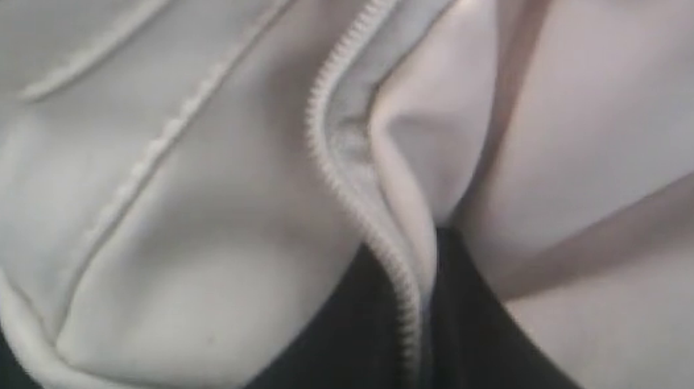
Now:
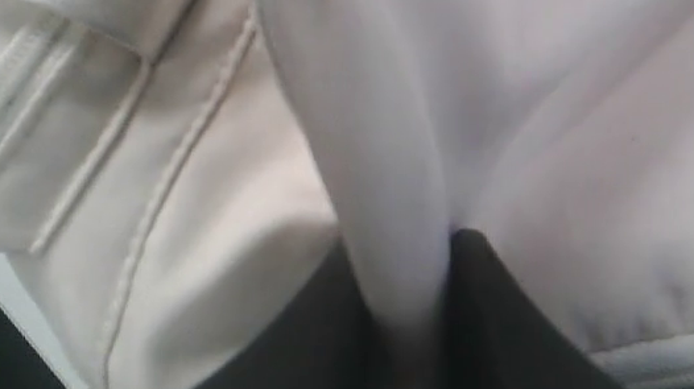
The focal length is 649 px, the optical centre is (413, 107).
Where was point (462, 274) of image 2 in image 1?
on the gripper
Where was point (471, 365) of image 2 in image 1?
on the gripper
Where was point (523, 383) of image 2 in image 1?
on the gripper
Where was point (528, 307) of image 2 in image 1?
on the gripper
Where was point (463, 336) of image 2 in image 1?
on the gripper
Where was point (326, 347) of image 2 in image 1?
on the gripper
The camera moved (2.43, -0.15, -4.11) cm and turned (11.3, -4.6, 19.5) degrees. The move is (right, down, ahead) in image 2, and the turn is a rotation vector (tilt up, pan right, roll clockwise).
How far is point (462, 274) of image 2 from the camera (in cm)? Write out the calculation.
Same point in image 1: it moves with the camera, so can't triangulate
Depth ≈ 10.0 cm
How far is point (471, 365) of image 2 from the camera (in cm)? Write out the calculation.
Same point in image 1: it moves with the camera, so can't triangulate
Depth ≈ 8.9 cm
